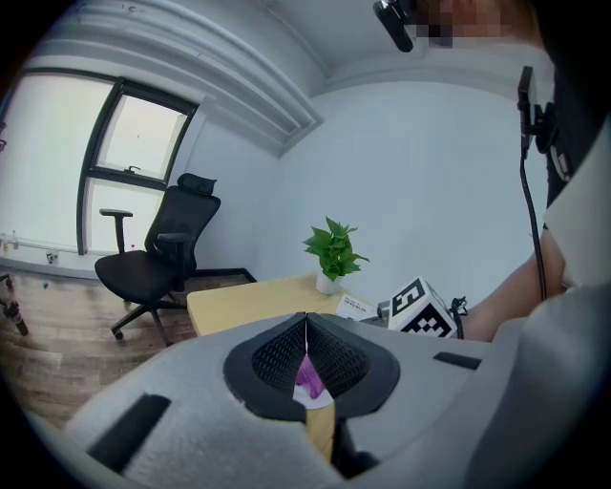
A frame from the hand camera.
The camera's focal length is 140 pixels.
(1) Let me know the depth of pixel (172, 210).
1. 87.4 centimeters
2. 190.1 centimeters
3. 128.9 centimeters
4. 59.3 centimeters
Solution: 1. 87.4 centimeters
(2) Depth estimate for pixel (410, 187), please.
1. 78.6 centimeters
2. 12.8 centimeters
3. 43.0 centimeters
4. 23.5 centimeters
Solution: 1. 78.6 centimeters
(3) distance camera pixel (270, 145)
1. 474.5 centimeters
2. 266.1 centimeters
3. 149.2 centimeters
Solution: 3. 149.2 centimeters
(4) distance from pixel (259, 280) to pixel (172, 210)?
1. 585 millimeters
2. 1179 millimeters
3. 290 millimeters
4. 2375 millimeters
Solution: 2. 1179 millimeters
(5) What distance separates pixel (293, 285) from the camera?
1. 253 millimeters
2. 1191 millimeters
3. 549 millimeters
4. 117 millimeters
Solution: 3. 549 millimeters
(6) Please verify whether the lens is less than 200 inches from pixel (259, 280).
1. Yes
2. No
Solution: 1. Yes
